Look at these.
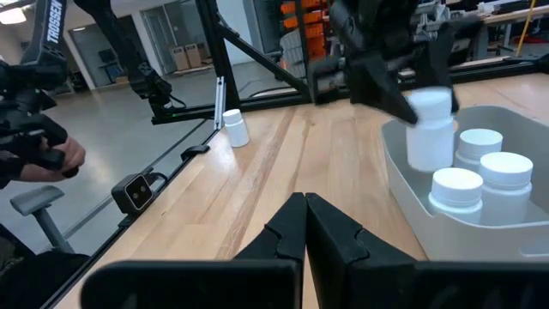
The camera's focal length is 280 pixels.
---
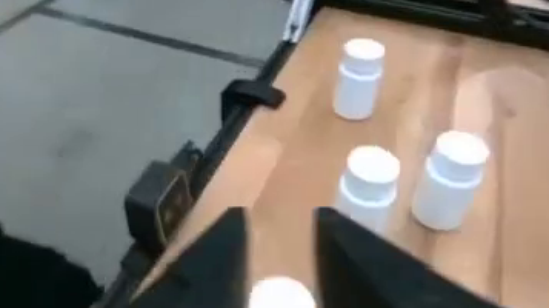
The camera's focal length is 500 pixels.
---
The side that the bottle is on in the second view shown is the right.
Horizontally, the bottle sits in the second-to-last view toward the right.
